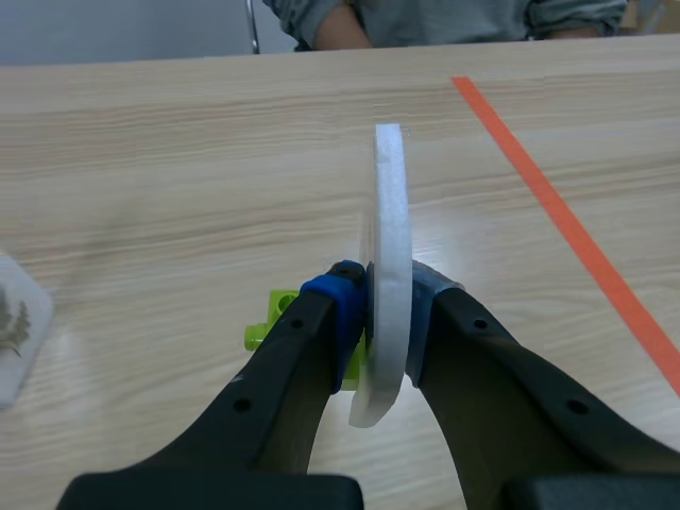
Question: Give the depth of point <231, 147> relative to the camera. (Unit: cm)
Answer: ~30.6cm

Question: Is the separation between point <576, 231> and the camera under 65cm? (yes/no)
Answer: yes

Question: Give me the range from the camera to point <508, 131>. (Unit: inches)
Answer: ~13.1in

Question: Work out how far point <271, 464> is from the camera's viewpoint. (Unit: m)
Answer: ~0.079m

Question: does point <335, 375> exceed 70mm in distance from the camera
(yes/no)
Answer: yes

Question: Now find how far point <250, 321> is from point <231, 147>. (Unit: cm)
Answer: ~14.3cm

